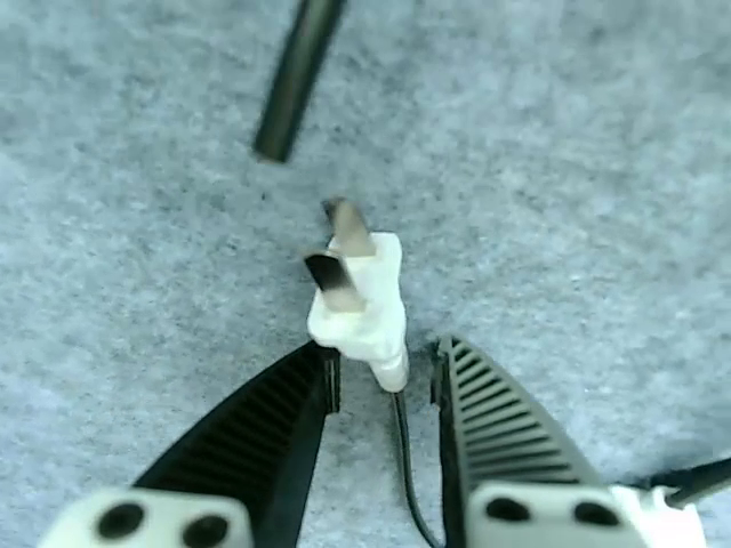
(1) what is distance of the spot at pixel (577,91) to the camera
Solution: It's about 0.086 meters away.
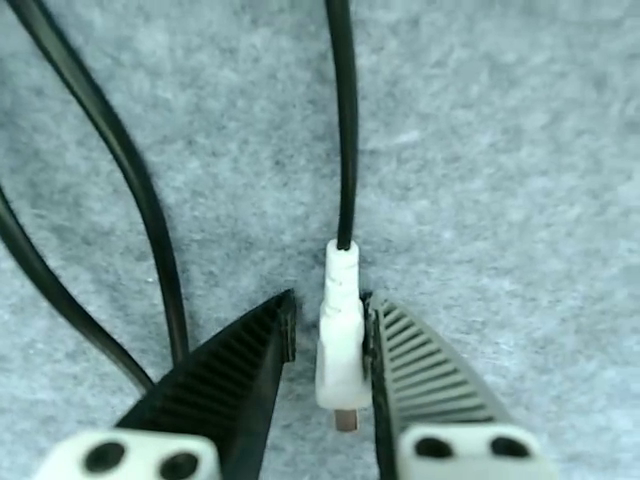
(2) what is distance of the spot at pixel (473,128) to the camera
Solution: It's about 0.119 meters away.
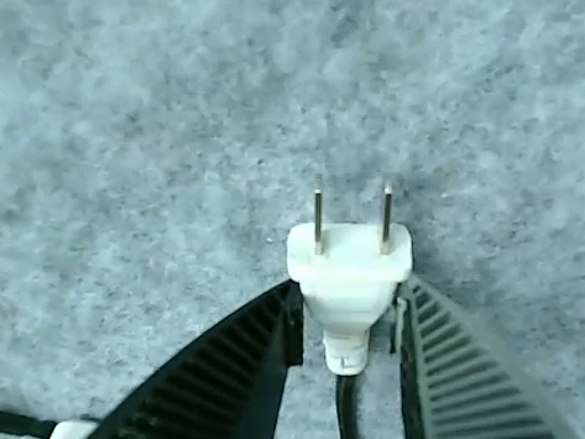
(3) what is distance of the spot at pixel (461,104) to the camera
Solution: It's about 0.100 meters away.
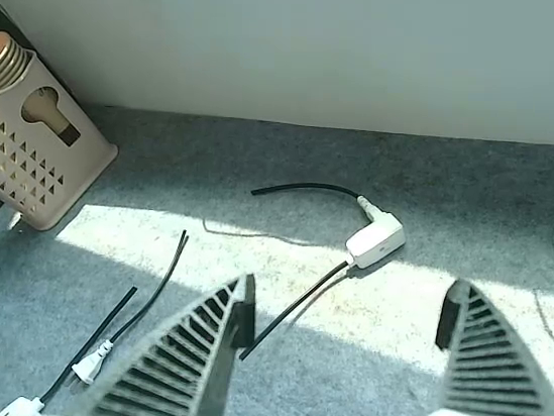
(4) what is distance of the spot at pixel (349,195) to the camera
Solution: It's about 0.439 meters away.
